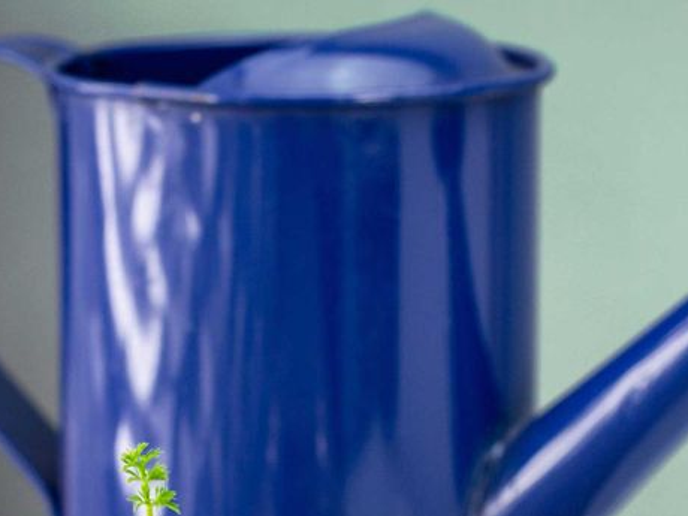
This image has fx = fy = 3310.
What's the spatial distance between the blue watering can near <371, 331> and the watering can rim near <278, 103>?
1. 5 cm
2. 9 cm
1. 5 cm
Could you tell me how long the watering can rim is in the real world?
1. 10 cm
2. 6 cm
1. 10 cm
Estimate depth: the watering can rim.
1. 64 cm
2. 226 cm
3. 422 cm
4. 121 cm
1. 64 cm
